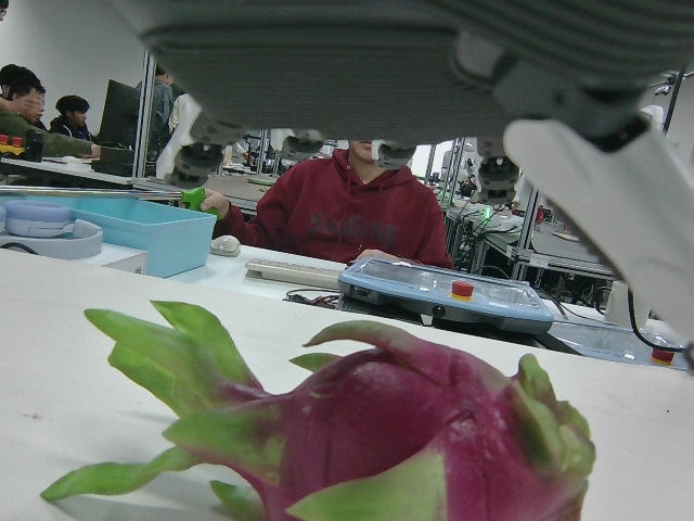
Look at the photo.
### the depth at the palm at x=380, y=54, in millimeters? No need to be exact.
78

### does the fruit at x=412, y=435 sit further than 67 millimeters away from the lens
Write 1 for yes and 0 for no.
1

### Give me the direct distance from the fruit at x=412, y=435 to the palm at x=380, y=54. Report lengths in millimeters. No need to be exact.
127

